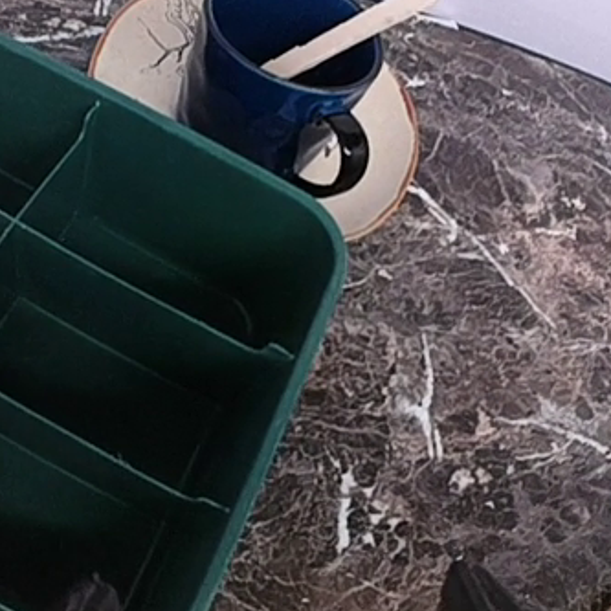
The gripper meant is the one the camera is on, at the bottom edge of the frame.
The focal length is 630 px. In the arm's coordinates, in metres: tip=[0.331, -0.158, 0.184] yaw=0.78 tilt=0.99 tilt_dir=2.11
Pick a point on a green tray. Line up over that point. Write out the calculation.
Green tray: at (246, 378)
Going straight down, the gripper lands at: (146, 599)
Error right in the image ≈ 0.034 m
Error up in the image ≈ 0.087 m
Image right, in the arm's axes = (cos(yaw), sin(yaw)) = (cos(0.78), sin(0.78)) = (0.711, 0.703)
Image up, in the arm's axes = (-sin(yaw), cos(yaw)) = (-0.703, 0.711)
Move = error right * image right + error up * image up = 0.034 * (0.711, 0.703) + 0.087 * (-0.703, 0.711) = (-0.037, 0.086) m
Goal = tip + move = (0.331, -0.158) + (-0.037, 0.086) = (0.294, -0.072) m
Length of the move = sqrt((-0.037)^2 + 0.086^2) = 0.094 m
Lined up before moving (within 0.02 m)? 0.094 >= 0.02, so no
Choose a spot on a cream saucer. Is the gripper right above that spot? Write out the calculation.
Cream saucer: at (145, 39)
Going straight down, the gripper lands at: (146, 599)
Error right in the image ≈ -0.025 m
Error up in the image ≈ 0.299 m
Image right, in the arm's axes = (cos(yaw), sin(yaw)) = (cos(0.78), sin(0.78)) = (0.711, 0.703)
Image up, in the arm's axes = (-sin(yaw), cos(yaw)) = (-0.703, 0.711)
Move = error right * image right + error up * image up = -0.025 * (0.711, 0.703) + 0.299 * (-0.703, 0.711) = (-0.228, 0.195) m
Goal = tip + move = (0.331, -0.158) + (-0.228, 0.195) = (0.103, 0.037) m
Length of the move = sqrt((-0.228)^2 + 0.195^2) = 0.300 m
Lined up (within 0.02 m)? 0.300 >= 0.02, so no
